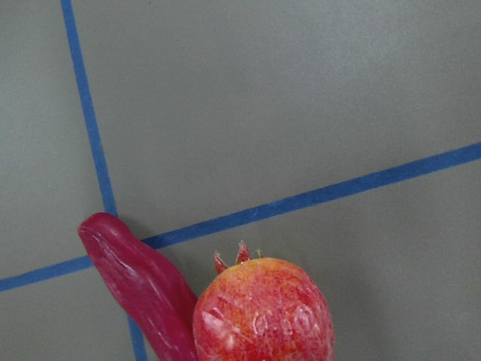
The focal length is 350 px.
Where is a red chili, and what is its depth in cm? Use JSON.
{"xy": [143, 280], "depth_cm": 22.5}
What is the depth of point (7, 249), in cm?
29.1
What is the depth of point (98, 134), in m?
0.280
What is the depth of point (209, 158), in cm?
25.6
